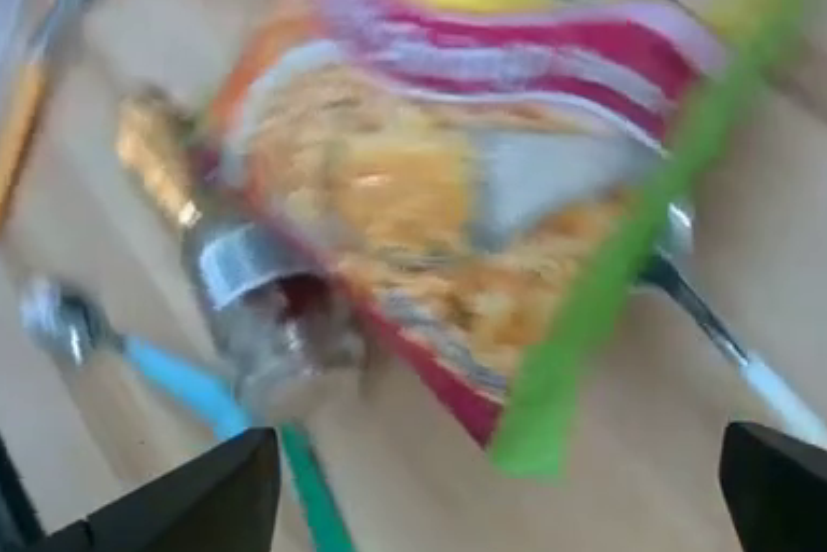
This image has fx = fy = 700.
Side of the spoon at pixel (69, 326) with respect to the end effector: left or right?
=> left
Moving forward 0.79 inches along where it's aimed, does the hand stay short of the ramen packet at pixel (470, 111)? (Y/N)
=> Y
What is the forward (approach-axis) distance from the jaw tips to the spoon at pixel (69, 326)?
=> 17.8 centimeters
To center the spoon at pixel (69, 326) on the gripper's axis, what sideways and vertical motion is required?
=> left: 16.9 centimeters, down: 4.0 centimeters
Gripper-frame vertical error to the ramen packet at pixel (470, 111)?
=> up: 5.0 centimeters
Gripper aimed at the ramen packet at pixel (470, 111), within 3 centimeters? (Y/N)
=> N
